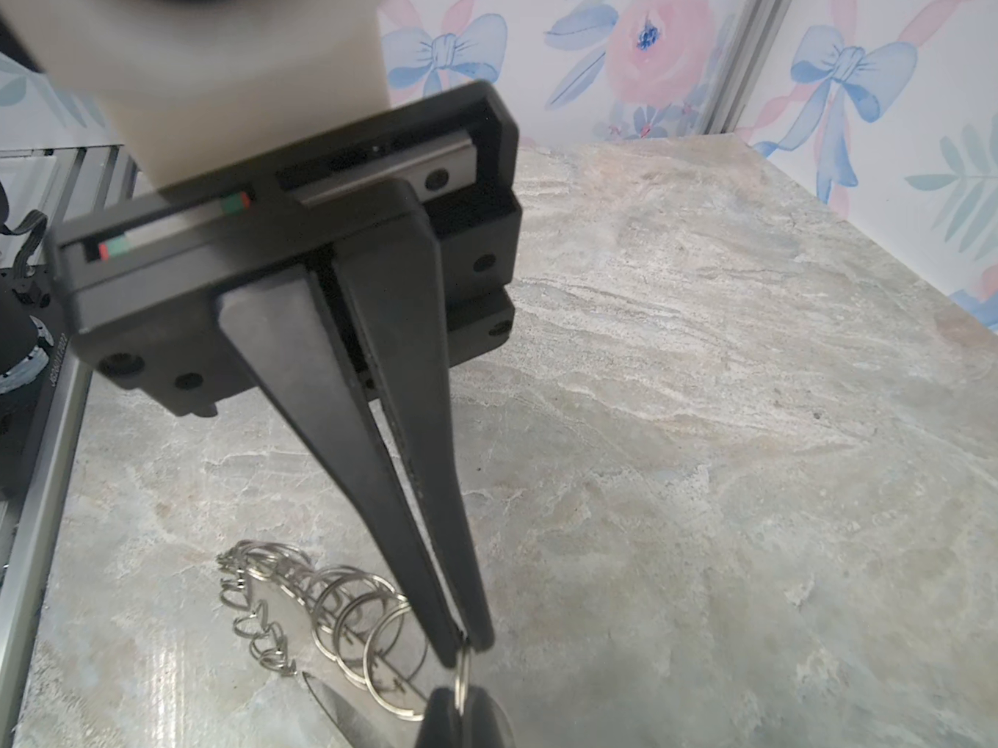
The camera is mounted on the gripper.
Is the grey oval plate seen at x=354, y=730 beyond where the jaws end up after a 10 cm advance along their pointing direction? (yes/no)
no
Relative to the gripper's current aim, how far over and up or down is the grey oval plate seen at x=354, y=730?
Just 4.3 cm to the left and 11.7 cm down.
